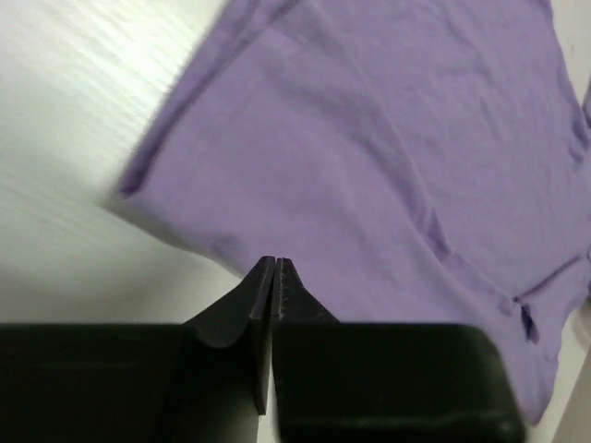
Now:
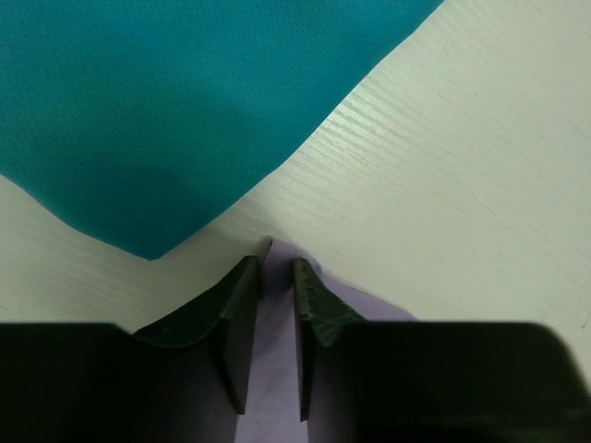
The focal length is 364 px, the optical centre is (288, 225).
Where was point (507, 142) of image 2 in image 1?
out of view
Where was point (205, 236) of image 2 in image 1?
out of view
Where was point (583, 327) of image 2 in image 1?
[512, 39]
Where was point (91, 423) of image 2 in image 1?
on the gripper
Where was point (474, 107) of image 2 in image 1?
out of view
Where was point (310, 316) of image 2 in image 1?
on the gripper
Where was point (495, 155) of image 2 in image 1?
out of view
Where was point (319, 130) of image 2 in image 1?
out of view
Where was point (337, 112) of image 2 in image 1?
out of view
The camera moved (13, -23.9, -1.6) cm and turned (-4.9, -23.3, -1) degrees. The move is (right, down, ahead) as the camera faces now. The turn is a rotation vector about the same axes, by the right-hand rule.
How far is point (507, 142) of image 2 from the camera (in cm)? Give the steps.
Same point in image 1: out of view, so can't triangulate
Estimated depth ≈ 16.3 cm
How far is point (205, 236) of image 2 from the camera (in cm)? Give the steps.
Same point in image 1: out of view, so can't triangulate
Estimated depth ≈ 14.6 cm
